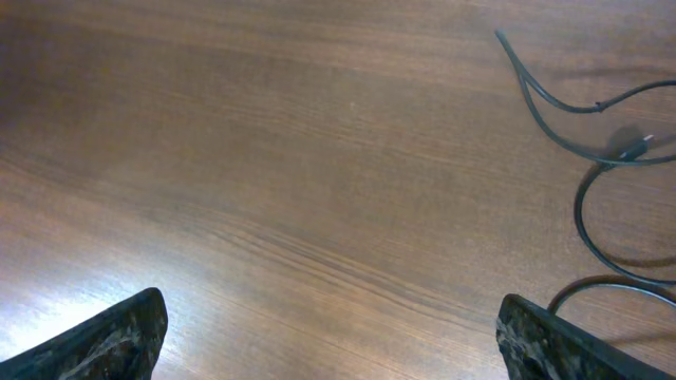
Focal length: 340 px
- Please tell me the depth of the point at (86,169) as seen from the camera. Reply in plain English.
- The distance from the camera to the point at (86,169) is 54.3 cm.
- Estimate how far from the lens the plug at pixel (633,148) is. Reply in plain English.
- As far as I can tell, the plug at pixel (633,148) is 36.5 cm from the camera.
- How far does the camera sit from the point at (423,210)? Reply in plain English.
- From where the picture was taken, the point at (423,210) is about 41.0 cm away.
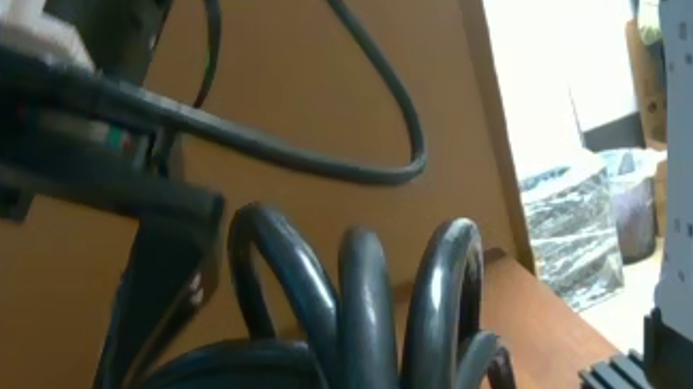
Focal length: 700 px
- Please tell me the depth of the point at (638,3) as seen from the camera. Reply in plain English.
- The distance from the camera to the point at (638,3) is 229.6 cm.
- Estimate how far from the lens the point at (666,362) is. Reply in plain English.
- As far as I can tell, the point at (666,362) is 40.4 cm from the camera.
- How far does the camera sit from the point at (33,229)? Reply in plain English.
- From where the picture was taken, the point at (33,229) is about 86.0 cm away.
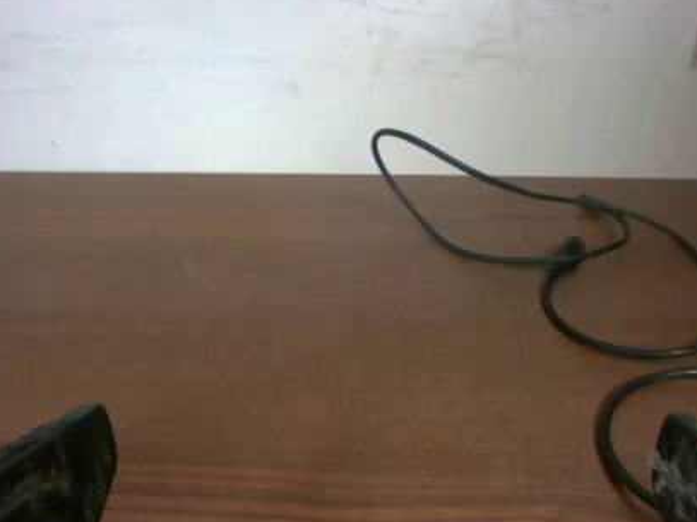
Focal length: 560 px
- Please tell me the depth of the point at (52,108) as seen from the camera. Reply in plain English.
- The distance from the camera to the point at (52,108) is 60.4 cm.
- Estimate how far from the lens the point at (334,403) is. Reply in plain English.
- As far as I can tell, the point at (334,403) is 33.7 cm from the camera.
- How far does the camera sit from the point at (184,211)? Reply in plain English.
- From where the picture was taken, the point at (184,211) is about 55.5 cm away.
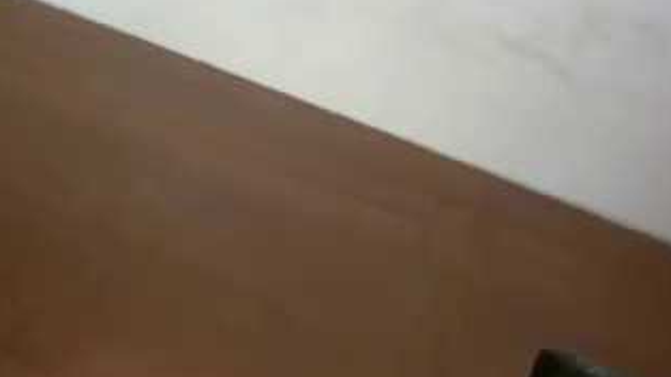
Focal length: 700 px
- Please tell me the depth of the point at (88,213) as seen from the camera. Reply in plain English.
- The distance from the camera to the point at (88,213) is 51.2 cm.
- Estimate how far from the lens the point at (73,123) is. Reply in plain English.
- As far as I can tell, the point at (73,123) is 57.6 cm from the camera.
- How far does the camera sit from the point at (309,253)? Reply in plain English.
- From where the picture was taken, the point at (309,253) is about 56.5 cm away.
